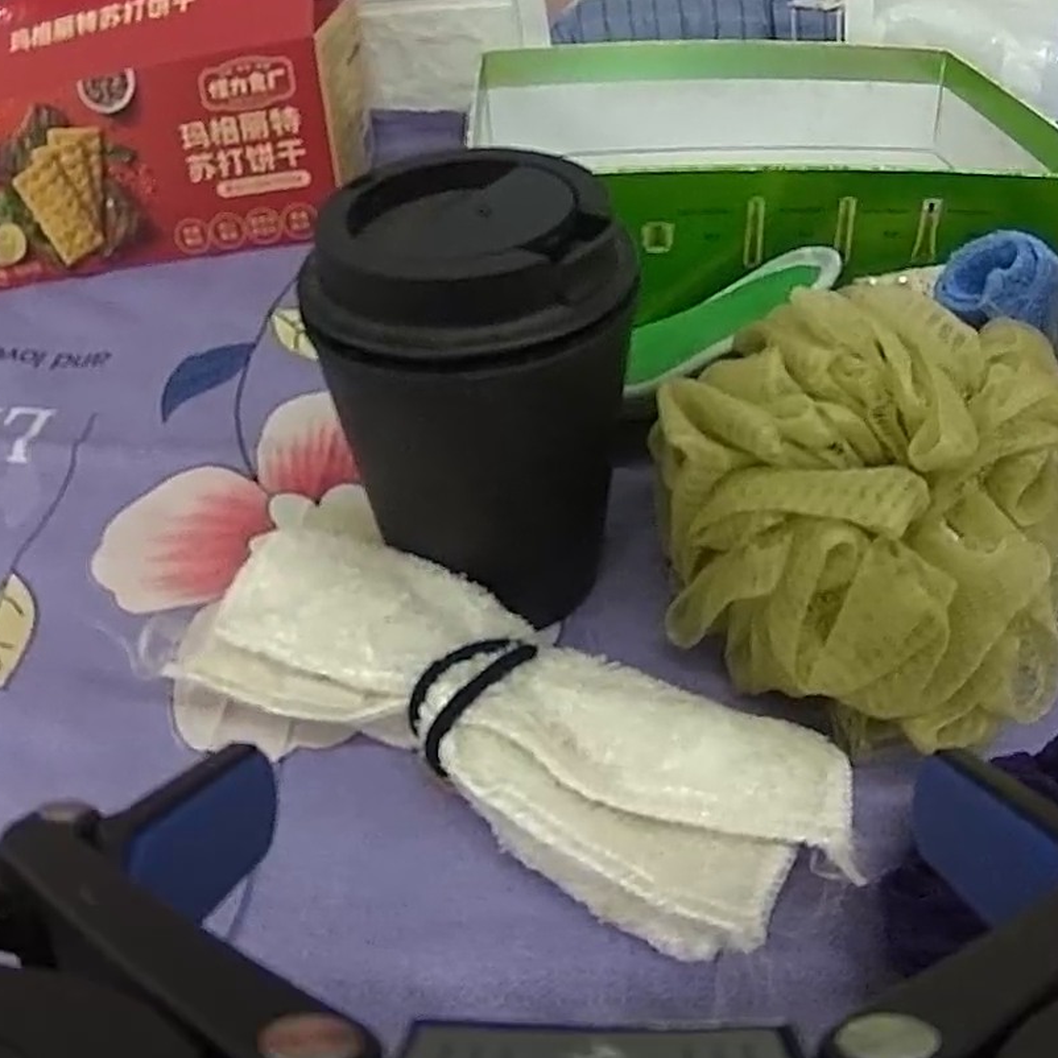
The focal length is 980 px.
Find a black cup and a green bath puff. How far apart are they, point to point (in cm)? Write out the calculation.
Black cup: at (472, 379), depth ≈ 21.4 cm
Green bath puff: at (866, 511), depth ≈ 20.9 cm
Difference across the image ≈ 9.1 cm
Depth difference = 21.4 - 20.9 = 0.5 cm
Straight-line distance = sqrt(difference across the image^2 + depth difference^2) = sqrt(9.1^2 + 0.5^2) = 9.1 cm
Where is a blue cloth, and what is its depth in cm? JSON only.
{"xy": [997, 280], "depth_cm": 29.3}
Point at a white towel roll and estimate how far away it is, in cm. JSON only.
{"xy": [536, 728], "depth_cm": 22.3}
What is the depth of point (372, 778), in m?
0.245
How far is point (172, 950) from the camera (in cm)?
6.8
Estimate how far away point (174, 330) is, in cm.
41.8
